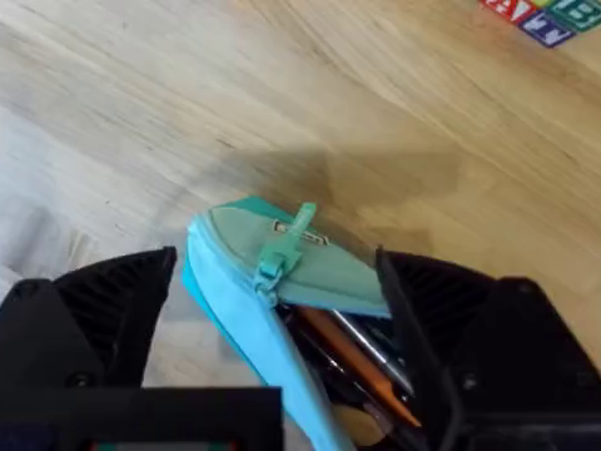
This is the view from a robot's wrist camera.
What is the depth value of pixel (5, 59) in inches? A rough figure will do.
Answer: 11 in
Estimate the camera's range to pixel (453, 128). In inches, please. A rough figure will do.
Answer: 13 in
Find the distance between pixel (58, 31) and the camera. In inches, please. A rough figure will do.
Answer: 11 in
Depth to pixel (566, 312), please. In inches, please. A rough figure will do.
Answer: 13 in
